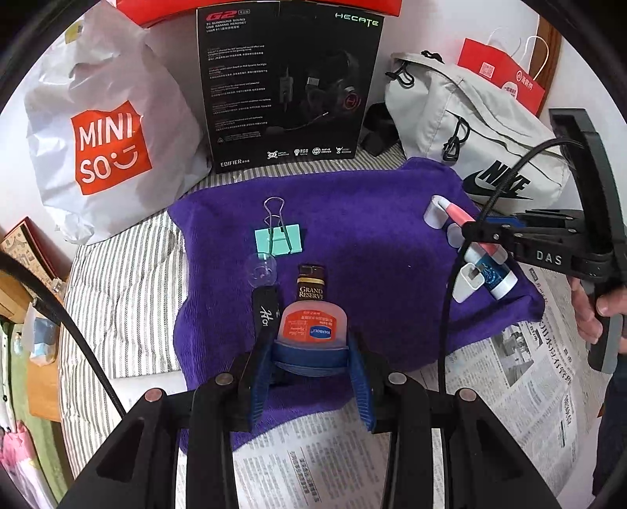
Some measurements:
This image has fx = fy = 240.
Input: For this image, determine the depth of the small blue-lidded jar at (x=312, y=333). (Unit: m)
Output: 0.107
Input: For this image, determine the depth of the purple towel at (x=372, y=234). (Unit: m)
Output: 0.248
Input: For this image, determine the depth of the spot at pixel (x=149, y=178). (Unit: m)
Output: 0.194
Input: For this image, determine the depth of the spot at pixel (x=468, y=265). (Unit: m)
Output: 0.201
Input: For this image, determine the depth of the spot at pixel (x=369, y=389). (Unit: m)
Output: 0.074
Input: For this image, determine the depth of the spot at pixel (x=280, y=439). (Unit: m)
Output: 0.144
